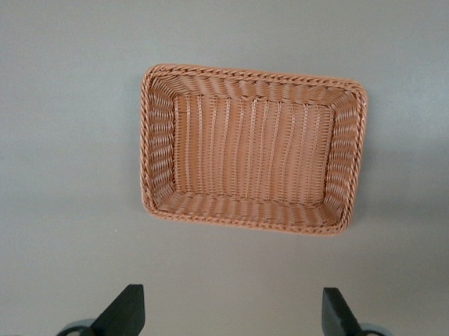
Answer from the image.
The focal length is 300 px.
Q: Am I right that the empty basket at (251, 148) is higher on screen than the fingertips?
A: Yes.
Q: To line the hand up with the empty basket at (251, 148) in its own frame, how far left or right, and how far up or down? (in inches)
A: Move the gripper 0.3 in right and 4.0 in up.
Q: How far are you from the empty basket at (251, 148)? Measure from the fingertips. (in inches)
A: Looks like 15.0 in.
